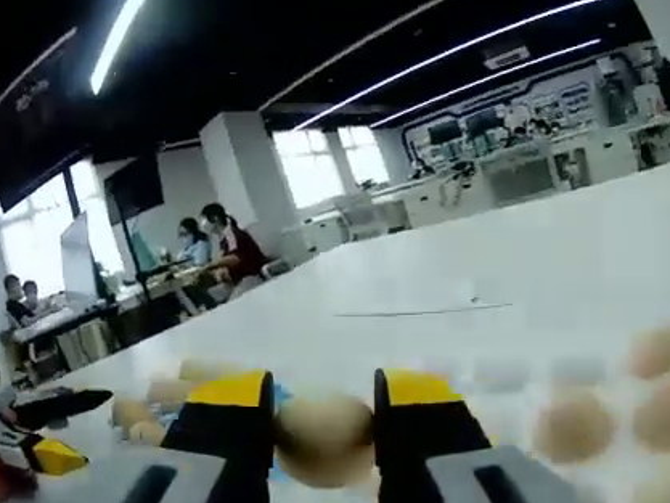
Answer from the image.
The distance from the camera to the spot at pixel (301, 344) is 0.350m.
Going straight from the spot at pixel (521, 169) to the spot at pixel (298, 318) covers 1.683m.
Of the spot at pixel (551, 347) and the spot at pixel (240, 391), the one sitting further away is the spot at pixel (551, 347).
Of the spot at pixel (521, 169) and the spot at pixel (606, 317), the shallower in depth is the spot at pixel (606, 317).
Out of the spot at pixel (298, 318) and the spot at pixel (481, 182), closest to the camera is the spot at pixel (298, 318).
